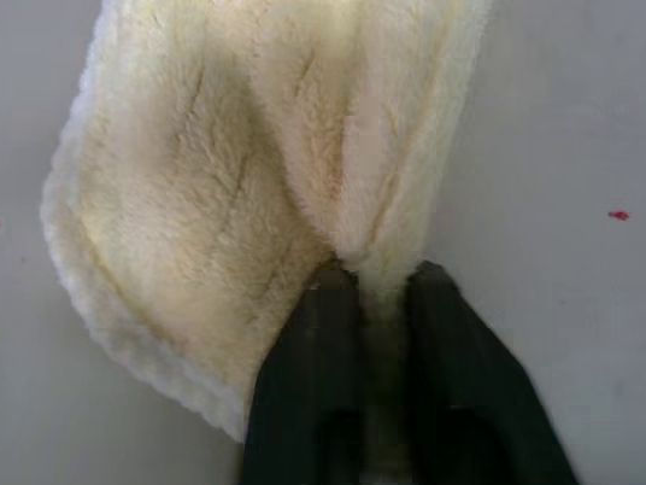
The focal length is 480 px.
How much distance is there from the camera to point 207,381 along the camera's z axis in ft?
0.30

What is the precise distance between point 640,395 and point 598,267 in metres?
0.03

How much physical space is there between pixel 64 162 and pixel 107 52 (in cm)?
2.8

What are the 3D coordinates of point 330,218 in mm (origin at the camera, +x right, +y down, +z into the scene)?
(1, -4, 89)

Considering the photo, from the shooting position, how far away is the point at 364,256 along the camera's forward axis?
84mm

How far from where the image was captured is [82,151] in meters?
0.11

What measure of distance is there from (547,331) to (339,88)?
64mm

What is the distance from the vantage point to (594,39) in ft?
0.34

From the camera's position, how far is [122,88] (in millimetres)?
107

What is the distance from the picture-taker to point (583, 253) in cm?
9.8

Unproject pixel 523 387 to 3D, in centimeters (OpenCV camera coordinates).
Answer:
(2.8, 2.0, 6.5)

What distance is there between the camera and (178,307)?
0.10 metres

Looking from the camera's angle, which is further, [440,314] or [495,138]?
[495,138]

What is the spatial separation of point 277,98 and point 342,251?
0.114 ft

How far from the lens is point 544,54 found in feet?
0.34

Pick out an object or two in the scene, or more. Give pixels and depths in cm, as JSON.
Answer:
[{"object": "towel", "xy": [285, 122], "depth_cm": 9.5}]

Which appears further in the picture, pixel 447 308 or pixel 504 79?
pixel 504 79
